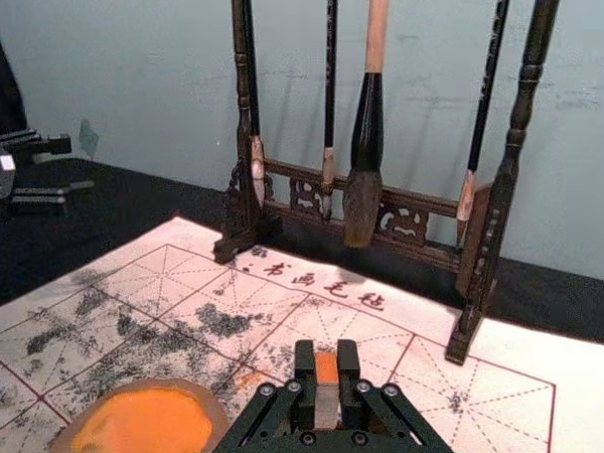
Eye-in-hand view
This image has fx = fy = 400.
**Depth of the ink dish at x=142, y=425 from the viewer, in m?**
The camera is 0.240 m from the ink dish at x=142, y=425.

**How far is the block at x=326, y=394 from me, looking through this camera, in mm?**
146 mm.

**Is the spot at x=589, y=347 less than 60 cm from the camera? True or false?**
True.

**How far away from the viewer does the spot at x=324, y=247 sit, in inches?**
Somewhere near 17.8 in.

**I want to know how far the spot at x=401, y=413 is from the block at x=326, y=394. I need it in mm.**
My estimate is 32 mm.

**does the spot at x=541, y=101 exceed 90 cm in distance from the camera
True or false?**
False.

